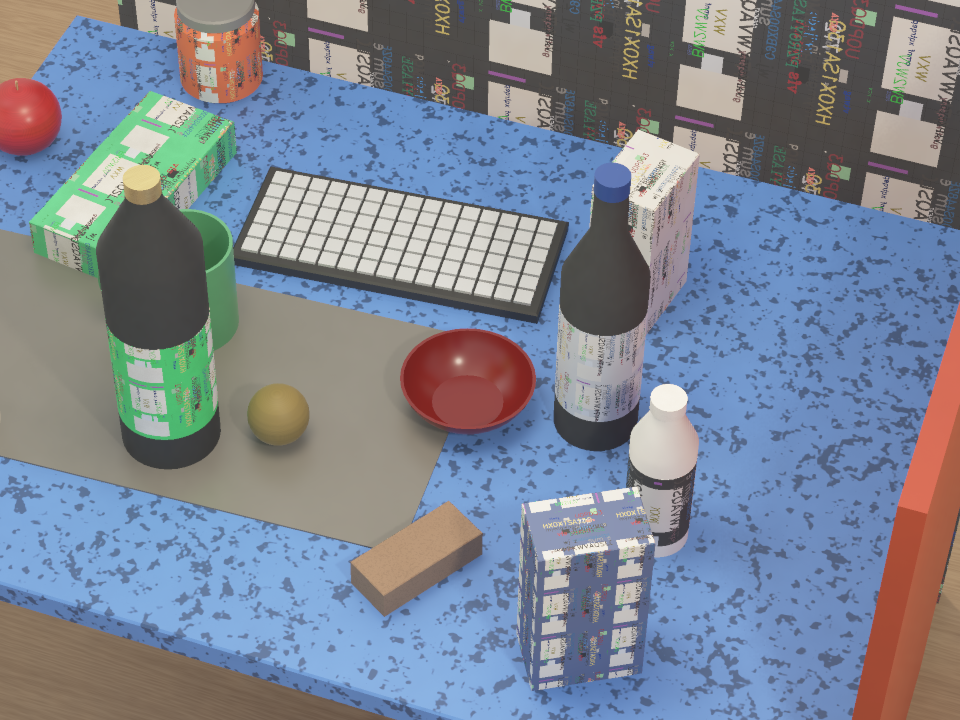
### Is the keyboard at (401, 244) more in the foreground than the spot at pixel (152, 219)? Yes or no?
no

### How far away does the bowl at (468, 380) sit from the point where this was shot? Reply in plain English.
Measured from the camera, the bowl at (468, 380) is 7.5 feet away.

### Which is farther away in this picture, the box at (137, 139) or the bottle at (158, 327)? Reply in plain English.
Of the box at (137, 139) and the bottle at (158, 327), the one sitting further away is the box.

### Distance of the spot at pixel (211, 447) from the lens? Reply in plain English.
Relative to the camera, the spot at pixel (211, 447) sits at a depth of 7.3 feet.

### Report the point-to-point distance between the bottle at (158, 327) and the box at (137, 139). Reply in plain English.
The vector from the bottle at (158, 327) to the box at (137, 139) has a length of 1.4 feet.

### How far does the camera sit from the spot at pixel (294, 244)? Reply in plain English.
Seen from the camera, the spot at pixel (294, 244) lies at a depth of 7.8 feet.

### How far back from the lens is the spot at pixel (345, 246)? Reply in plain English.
The spot at pixel (345, 246) has a depth from the camera of 7.8 feet.

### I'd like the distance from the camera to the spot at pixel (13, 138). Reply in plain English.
The spot at pixel (13, 138) lies at roughly 8.0 feet from the camera.

